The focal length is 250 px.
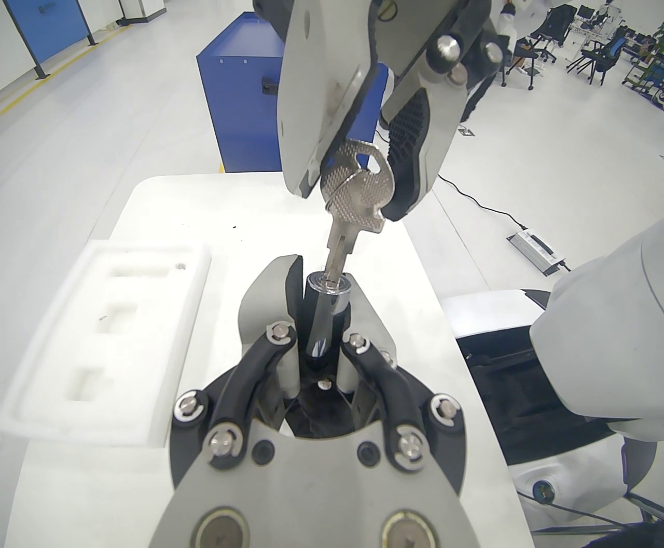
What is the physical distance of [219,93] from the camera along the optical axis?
53.6 cm

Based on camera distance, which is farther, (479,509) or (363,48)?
(479,509)

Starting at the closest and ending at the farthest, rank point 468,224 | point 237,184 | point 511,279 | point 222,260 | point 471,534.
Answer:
point 471,534, point 222,260, point 237,184, point 511,279, point 468,224

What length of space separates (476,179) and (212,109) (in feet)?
6.081

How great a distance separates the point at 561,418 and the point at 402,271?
0.570m

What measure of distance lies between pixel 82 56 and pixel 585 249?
234.70 inches

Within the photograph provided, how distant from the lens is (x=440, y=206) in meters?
1.546

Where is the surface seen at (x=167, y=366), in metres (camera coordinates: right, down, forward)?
(-0.190, 0.112, 0.306)

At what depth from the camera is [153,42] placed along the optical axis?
3303 millimetres

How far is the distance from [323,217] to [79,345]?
457mm

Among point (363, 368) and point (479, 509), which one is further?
point (479, 509)

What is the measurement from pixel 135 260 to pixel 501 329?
0.874 m

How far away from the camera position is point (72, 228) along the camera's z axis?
1260mm

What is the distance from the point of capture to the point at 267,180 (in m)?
0.594

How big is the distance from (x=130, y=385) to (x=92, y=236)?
1378 mm

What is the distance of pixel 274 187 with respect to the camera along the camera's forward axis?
1.909 feet

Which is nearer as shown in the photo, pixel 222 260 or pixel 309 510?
pixel 309 510

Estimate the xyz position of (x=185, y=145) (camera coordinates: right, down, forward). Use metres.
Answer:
(-0.952, -0.961, 1.747)

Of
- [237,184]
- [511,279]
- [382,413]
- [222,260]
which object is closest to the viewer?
[382,413]

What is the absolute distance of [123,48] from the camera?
3178mm

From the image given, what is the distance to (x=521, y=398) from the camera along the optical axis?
620 millimetres

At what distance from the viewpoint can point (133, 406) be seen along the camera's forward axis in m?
0.277

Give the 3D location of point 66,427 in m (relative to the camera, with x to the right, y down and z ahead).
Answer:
(-0.287, 0.171, 0.256)
